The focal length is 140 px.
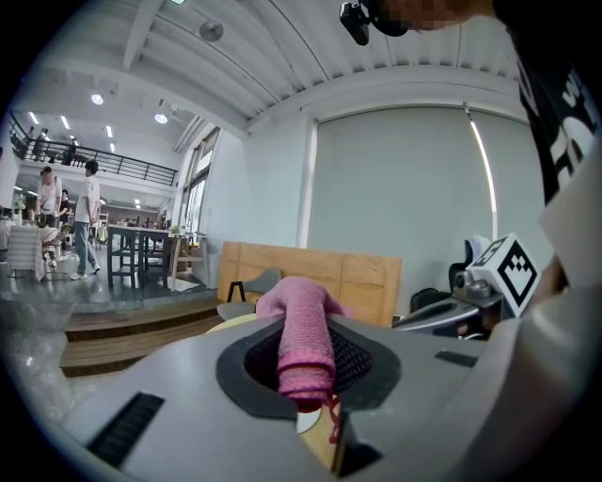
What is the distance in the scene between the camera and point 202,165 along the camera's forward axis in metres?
3.848

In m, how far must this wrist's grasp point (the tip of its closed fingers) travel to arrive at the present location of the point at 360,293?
0.976

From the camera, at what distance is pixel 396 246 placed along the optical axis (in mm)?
1049

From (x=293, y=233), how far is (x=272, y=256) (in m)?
0.306

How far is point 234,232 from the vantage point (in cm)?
185.8

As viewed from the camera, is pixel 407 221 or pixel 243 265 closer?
pixel 407 221

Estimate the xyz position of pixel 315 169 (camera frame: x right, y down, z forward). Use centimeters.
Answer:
(13.6, -78.7, 146.8)

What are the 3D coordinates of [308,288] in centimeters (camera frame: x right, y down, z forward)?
(0.4, 3.7, 10.5)

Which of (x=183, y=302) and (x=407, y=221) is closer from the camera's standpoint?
(x=407, y=221)

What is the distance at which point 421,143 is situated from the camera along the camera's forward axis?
930 mm

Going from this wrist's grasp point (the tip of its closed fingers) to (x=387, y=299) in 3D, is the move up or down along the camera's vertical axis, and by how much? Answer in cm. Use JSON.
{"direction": "down", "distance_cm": 34.7}

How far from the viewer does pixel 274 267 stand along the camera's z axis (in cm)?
133.3

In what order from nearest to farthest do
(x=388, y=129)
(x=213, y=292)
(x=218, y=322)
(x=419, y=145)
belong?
(x=419, y=145)
(x=388, y=129)
(x=218, y=322)
(x=213, y=292)

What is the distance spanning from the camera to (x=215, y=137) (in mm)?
3772

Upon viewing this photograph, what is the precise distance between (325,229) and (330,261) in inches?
15.38

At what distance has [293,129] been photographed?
57.93 inches

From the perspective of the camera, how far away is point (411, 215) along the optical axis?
998mm

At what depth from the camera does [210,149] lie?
12.527 feet

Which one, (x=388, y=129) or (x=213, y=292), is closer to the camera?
(x=388, y=129)

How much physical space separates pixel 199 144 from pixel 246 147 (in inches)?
198.45

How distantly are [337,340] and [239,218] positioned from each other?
1995 mm

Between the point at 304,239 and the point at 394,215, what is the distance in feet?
2.836

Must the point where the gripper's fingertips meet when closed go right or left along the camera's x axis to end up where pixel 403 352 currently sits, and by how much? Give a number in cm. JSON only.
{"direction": "right", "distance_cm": 3.6}

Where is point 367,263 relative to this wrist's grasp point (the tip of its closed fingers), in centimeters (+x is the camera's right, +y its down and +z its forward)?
(44.5, 10.5, 83.6)

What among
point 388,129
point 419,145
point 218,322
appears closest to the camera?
point 419,145

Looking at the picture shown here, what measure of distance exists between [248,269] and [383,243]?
1.410 metres

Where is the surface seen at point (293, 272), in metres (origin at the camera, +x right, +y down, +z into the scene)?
(-0.083, 0.282, 1.233)
